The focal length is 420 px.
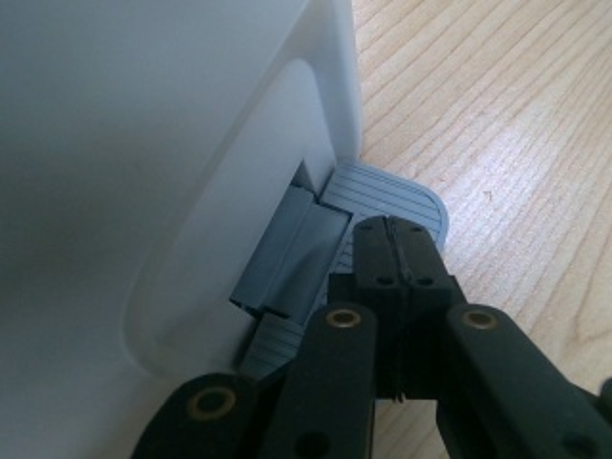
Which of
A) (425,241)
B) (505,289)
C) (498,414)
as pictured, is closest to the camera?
(498,414)

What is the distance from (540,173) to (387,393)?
9.2 cm

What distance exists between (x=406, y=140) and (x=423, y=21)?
59 millimetres

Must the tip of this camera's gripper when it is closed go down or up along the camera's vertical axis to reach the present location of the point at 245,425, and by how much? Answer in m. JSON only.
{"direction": "down", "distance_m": 0.017}

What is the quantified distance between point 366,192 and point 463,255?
0.119 feet

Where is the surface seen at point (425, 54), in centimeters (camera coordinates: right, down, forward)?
(4.7, -6.8, 15.7)

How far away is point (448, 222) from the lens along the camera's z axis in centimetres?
12.4

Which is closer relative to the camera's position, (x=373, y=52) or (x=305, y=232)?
(x=305, y=232)

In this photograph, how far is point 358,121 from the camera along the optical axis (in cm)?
12.2

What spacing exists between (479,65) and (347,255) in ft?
0.32

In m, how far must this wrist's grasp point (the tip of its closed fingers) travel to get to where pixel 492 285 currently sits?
0.04

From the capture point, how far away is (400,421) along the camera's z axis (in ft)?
0.35

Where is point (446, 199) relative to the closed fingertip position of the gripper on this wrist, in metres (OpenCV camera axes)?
(0.025, -0.017, 0.018)

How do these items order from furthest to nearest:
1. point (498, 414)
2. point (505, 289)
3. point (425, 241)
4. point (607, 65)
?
point (607, 65)
point (505, 289)
point (425, 241)
point (498, 414)

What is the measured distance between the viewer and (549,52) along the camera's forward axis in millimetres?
146

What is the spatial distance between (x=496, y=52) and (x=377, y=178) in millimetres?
77

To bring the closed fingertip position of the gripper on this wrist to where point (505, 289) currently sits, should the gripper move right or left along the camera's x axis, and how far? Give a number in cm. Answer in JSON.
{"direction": "right", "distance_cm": 3.7}

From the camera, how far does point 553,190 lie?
0.12 metres

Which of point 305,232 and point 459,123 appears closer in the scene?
point 305,232

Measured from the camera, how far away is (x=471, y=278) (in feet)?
0.39

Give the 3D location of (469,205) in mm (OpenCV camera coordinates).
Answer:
(52, -8, 128)

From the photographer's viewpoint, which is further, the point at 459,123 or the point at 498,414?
the point at 459,123

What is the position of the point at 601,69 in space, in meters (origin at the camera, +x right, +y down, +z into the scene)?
(0.106, -0.057, 0.138)

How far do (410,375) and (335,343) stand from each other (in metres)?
0.02

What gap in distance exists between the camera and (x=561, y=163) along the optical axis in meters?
0.13

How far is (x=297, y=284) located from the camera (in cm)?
9.9

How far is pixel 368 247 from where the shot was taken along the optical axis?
0.288ft
